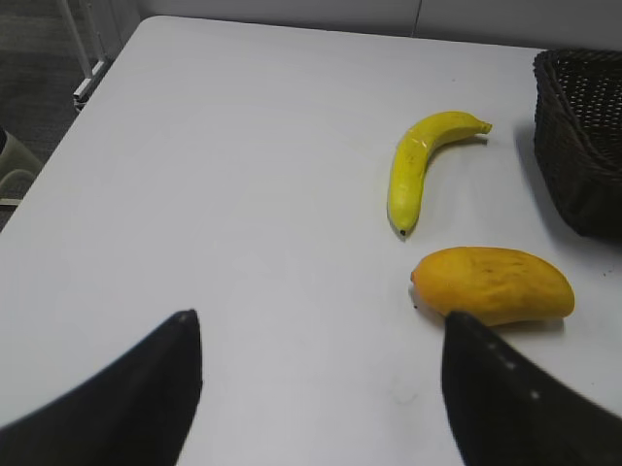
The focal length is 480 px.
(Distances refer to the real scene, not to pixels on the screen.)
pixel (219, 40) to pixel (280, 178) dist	27.7 cm.
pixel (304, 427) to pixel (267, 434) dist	2.5 cm.
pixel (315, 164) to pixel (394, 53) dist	24.2 cm.
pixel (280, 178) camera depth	47.7 cm.
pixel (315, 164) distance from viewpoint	49.2 cm.
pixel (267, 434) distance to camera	32.0 cm.
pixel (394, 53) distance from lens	63.6 cm.
